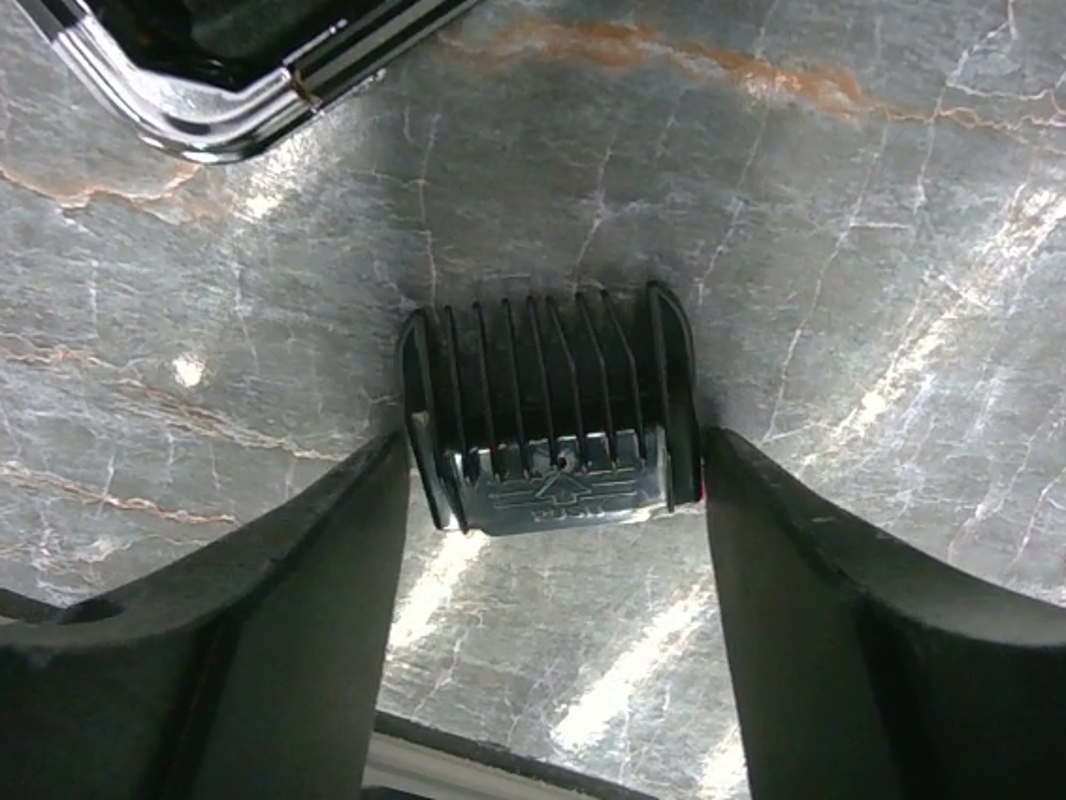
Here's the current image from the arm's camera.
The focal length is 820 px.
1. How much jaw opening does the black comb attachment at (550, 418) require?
About 4.8 cm across.
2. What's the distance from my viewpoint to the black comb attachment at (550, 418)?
The black comb attachment at (550, 418) sits about 13.3 cm away.
